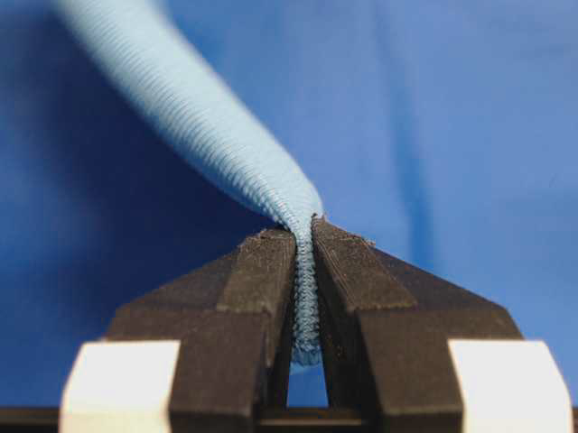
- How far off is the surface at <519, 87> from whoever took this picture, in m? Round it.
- 0.32 m
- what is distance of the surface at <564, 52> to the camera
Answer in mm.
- 331 mm
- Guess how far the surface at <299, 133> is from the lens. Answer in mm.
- 309 mm
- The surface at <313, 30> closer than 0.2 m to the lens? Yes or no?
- no
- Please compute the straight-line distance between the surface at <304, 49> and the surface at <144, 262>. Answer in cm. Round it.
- 15 cm
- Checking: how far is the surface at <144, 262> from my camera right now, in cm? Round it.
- 28 cm
